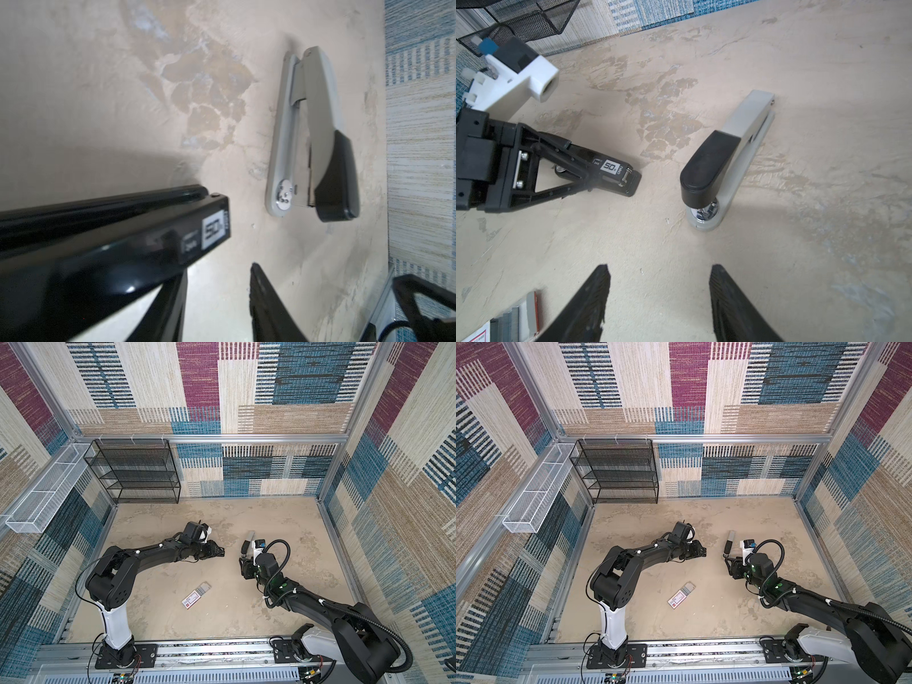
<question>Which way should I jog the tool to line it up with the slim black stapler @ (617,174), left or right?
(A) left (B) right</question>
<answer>A</answer>
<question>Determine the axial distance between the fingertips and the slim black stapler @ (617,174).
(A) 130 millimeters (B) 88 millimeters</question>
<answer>A</answer>
